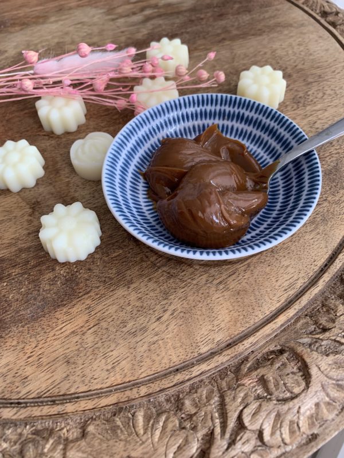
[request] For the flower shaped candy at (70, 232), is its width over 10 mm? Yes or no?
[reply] yes
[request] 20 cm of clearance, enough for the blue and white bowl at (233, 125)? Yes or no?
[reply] yes
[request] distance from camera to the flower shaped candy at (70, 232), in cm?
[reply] 27.4 cm
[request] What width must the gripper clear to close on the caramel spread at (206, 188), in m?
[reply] 0.048 m
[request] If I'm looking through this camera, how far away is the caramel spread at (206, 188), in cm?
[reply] 25.9 cm
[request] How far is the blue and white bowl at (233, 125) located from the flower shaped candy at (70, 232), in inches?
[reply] 3.8 in
